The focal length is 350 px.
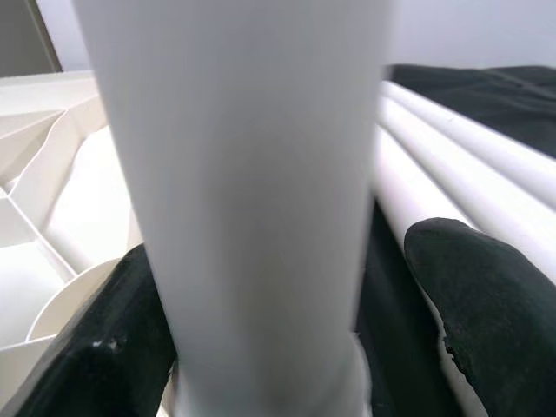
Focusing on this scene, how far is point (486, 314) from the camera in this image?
66mm

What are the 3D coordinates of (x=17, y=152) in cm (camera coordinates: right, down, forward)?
(-23.2, -4.6, 31.3)

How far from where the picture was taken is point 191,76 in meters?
0.05

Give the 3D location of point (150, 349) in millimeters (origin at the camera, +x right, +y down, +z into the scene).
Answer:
(-23, 27, 64)

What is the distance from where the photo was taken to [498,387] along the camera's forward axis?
62 mm

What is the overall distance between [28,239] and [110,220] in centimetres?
4.6

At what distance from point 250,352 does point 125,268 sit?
0.03m

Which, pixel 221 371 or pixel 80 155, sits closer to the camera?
pixel 221 371

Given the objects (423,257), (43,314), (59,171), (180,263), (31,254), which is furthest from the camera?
(59,171)

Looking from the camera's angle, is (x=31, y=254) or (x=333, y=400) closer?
(x=333, y=400)

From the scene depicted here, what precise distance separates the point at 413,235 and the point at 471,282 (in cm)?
3.0

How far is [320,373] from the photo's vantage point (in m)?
0.07

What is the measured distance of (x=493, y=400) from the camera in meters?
0.06

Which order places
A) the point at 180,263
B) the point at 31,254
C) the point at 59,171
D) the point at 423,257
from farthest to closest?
the point at 59,171, the point at 31,254, the point at 423,257, the point at 180,263

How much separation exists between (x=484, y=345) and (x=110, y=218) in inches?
8.52

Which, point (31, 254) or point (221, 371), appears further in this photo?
point (31, 254)

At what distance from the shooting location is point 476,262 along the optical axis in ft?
0.23

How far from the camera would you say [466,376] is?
7.8 centimetres

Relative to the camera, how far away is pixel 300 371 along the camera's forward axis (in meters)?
0.07

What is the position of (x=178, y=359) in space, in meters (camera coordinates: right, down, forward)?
(-0.021, 0.032, 0.073)

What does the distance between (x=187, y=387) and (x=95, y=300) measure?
0.089ft

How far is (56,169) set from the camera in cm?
29.8
